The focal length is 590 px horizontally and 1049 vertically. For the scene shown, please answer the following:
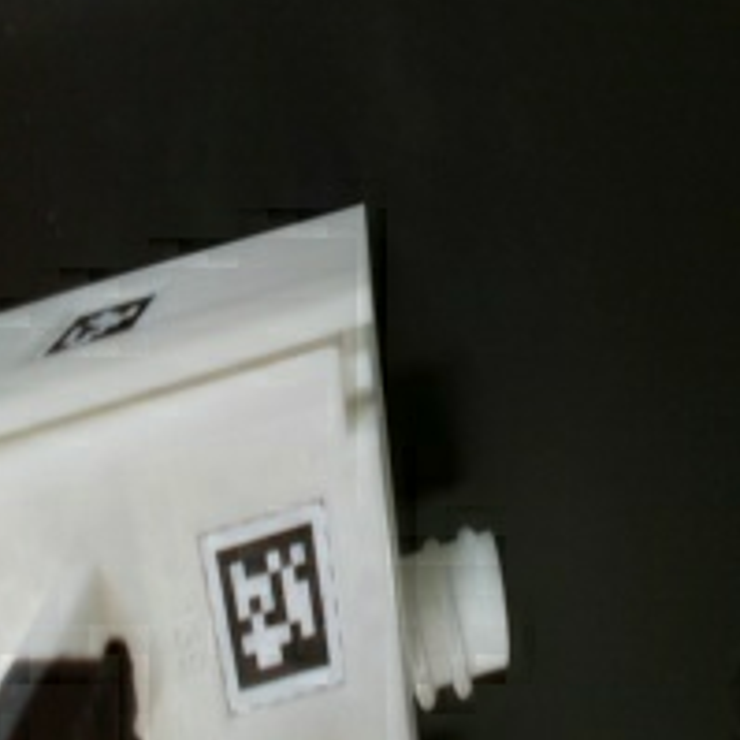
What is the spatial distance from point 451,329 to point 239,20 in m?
0.08

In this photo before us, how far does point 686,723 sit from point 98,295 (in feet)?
0.67

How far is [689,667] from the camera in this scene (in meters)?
0.20

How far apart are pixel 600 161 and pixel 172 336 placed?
0.12 metres

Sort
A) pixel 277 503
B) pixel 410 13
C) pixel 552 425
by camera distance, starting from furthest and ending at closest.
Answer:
pixel 552 425
pixel 410 13
pixel 277 503

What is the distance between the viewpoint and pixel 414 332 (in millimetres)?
173

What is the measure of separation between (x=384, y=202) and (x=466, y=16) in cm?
3.6

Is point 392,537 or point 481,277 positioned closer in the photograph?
point 392,537

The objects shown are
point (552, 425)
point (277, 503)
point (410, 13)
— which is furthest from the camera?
point (552, 425)

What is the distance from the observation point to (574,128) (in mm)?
164

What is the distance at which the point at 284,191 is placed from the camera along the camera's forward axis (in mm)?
165

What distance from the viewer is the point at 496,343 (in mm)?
175

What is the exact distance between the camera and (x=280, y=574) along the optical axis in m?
0.12

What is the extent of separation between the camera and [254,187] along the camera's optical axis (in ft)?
0.54

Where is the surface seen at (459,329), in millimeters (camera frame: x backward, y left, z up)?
(-173, -27, 7)

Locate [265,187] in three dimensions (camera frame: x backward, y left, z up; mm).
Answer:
(-165, 29, 28)

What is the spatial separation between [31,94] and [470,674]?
14.3cm

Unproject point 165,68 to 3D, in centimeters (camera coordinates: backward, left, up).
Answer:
(-15.8, 5.4, 4.5)

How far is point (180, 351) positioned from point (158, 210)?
57 millimetres

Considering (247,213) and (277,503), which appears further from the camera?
(247,213)

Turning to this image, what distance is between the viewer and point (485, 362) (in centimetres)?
17.6

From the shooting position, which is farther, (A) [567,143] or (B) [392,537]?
(A) [567,143]

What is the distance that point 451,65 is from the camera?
0.16m
